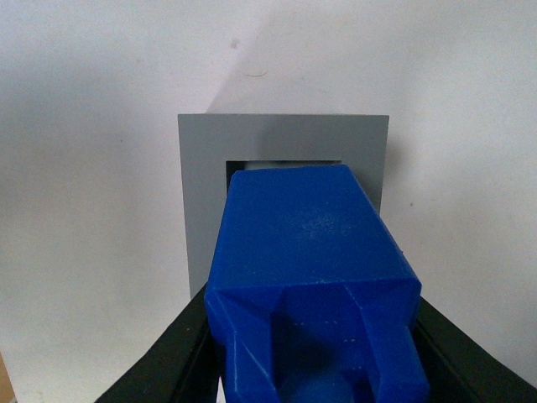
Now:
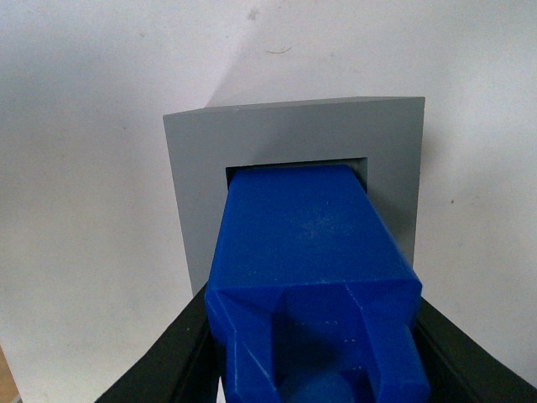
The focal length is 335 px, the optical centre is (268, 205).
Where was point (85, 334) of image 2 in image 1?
[80, 332]
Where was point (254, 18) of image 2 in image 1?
[236, 46]
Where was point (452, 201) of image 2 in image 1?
[412, 204]
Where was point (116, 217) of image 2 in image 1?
[111, 221]
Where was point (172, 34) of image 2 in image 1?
[164, 60]
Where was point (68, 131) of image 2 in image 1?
[69, 144]
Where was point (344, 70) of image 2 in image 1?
[314, 90]
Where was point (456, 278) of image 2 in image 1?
[419, 273]
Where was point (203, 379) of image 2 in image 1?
on the gripper
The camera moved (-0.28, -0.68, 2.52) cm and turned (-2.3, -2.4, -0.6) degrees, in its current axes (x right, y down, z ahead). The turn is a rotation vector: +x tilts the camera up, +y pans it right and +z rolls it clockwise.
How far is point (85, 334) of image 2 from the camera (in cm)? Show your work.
Match in image 1: (80, 332)
Lens distortion: small
Corrected for the turn = (80, 332) rotated by (2.3, 2.4, 0.6) degrees = (99, 312)
Parallax in y = 312 - 334 = -22 px
Pixels from centre = 312 - 205 = 107 px
Depth = (focal length · move down - pixels from centre · move ahead) / parallax = (335 · (-0.68) - 107 · 2.52) / (-22) = (-227.8 - 269.64) / (-22) = -497.44 / (-22) = 22.6 cm
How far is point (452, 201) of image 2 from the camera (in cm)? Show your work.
Match in image 1: (412, 204)
Lens distortion: small
Corrected for the turn = (412, 204) rotated by (2.3, 2.4, 0.6) degrees = (429, 192)
Parallax in x = 429 - 452 = -23 px
Pixels from centre = 429 - 268 = 161 px
Depth = (focal length · move right - pixels from centre · move ahead) / parallax = (335 · (-0.28) - 161 · 2.52) / (-23) = (-93.8 - 405.72) / (-23) = -499.52 / (-23) = 21.7 cm
